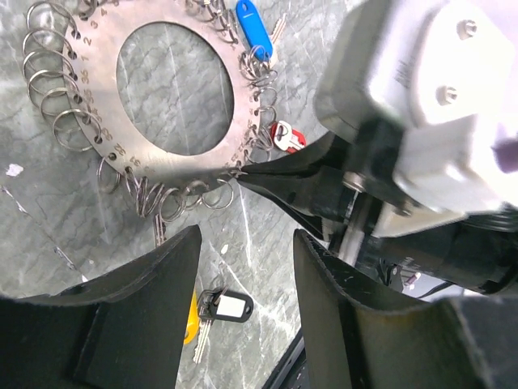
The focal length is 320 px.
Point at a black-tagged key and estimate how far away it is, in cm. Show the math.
Location: (229, 305)
Edges: (228, 321), (235, 291)
Apparent size = √((235 - 228)² + (321 - 291)²) = 31 px
Physical size ≈ 2.3 cm
Depth = focal length · physical size / apparent size = 320 · 2.3 / 31 = 23.7 cm
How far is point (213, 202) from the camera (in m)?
0.237
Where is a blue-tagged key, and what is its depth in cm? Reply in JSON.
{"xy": [248, 18], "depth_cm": 24.9}
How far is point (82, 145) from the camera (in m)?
0.173
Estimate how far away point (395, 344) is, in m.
0.047
